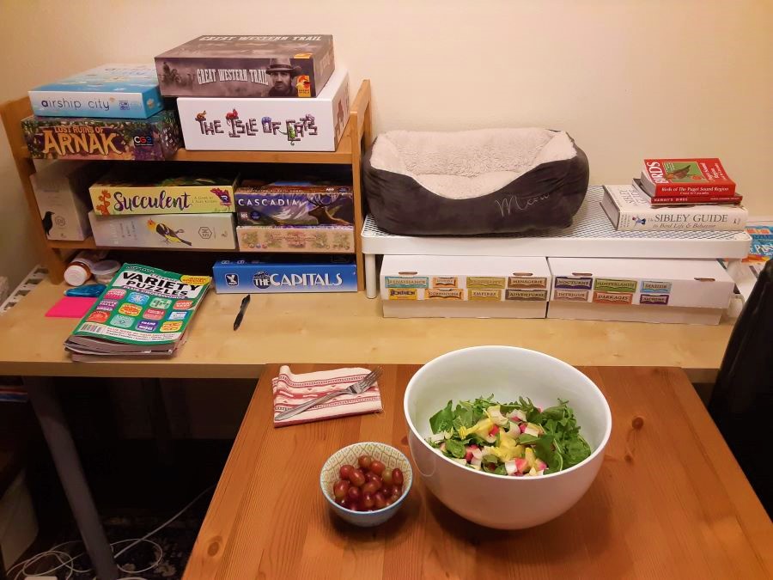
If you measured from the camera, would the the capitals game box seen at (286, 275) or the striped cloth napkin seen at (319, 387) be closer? the striped cloth napkin
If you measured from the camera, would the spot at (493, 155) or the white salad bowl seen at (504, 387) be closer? the white salad bowl seen at (504, 387)
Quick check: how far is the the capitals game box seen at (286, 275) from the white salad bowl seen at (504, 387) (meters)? around 0.587 m
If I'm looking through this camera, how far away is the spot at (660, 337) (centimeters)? around 171.3 cm
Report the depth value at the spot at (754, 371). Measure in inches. around 58.8 in
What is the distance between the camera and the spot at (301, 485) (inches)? around 54.9 in
